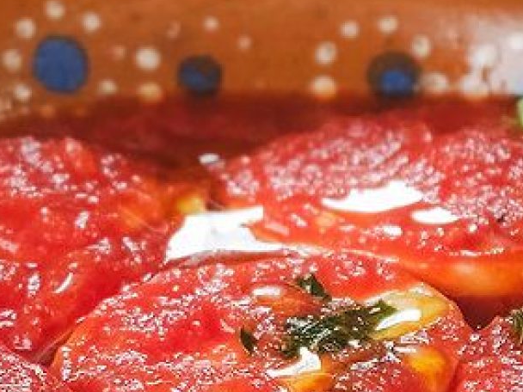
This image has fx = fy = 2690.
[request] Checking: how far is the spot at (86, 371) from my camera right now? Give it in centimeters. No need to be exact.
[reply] 38 centimeters.
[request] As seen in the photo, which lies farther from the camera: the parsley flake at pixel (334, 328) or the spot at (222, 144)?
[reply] The spot at (222, 144).
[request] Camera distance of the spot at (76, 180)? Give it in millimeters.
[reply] 421 millimeters.
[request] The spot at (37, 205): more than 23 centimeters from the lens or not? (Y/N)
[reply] Y.
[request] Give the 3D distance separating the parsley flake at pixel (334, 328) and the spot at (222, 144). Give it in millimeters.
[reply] 71 millimeters.
